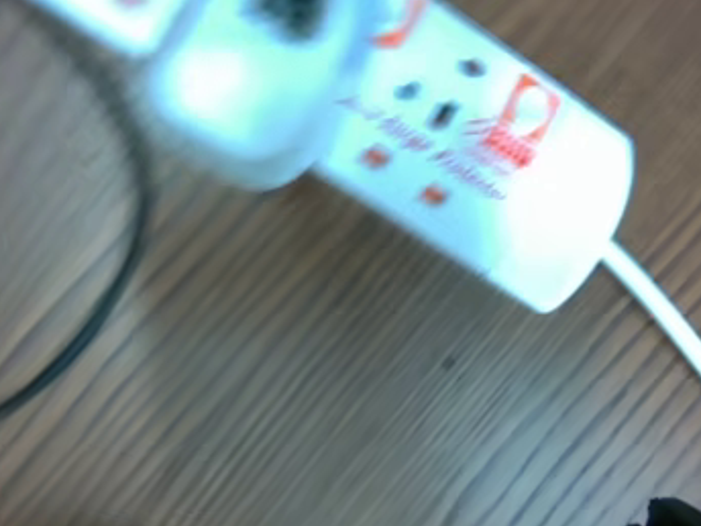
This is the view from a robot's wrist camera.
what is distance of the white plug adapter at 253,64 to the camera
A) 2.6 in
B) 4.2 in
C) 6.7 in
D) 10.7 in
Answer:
C)
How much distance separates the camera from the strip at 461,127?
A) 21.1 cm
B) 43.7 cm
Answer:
A)
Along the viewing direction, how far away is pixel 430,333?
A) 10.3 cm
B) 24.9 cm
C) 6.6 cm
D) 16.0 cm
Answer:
B)
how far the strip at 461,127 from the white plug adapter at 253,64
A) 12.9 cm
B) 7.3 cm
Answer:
B)
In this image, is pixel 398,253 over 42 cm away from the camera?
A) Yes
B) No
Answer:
B)
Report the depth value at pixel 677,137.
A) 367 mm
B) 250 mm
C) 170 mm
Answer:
B)
